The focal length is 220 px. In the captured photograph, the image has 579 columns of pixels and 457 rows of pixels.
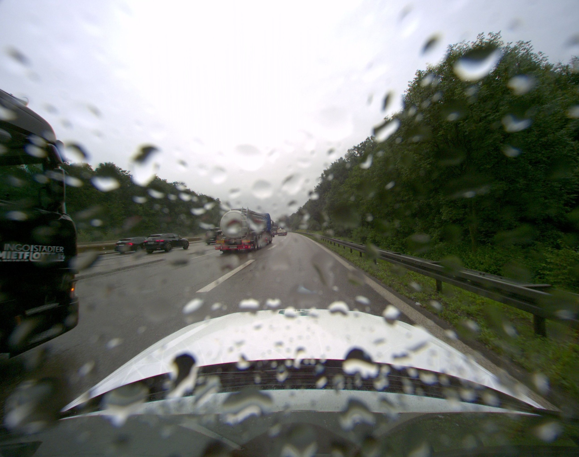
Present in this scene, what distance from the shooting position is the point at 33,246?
244cm

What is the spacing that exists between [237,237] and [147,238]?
319 inches

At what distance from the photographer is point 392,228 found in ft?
59.3

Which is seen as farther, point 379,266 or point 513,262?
point 513,262

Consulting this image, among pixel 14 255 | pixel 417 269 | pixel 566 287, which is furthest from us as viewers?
pixel 566 287

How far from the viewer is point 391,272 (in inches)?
263

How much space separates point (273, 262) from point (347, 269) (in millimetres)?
3463

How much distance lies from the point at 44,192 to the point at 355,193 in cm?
3366

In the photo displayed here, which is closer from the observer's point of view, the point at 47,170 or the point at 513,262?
the point at 47,170

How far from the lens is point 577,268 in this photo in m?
6.35

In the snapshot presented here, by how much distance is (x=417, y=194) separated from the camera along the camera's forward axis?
47.8 feet

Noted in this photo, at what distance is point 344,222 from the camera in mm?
39395

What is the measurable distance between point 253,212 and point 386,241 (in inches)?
457

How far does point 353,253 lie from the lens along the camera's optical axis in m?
12.2

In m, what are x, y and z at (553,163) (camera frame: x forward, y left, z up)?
(10.10, -12.11, 2.91)

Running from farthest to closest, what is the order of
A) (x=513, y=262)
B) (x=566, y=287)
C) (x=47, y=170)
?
(x=513, y=262) > (x=566, y=287) > (x=47, y=170)

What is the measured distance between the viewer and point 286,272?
7.57 m

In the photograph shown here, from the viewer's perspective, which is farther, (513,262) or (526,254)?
(526,254)

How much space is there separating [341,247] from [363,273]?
8.08 meters

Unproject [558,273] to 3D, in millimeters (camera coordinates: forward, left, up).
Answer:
(6844, -8359, -1450)

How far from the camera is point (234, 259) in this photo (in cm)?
1190

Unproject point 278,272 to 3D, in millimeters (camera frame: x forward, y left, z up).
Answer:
(7635, 539, -1574)

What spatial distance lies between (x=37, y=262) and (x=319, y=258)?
9643 mm
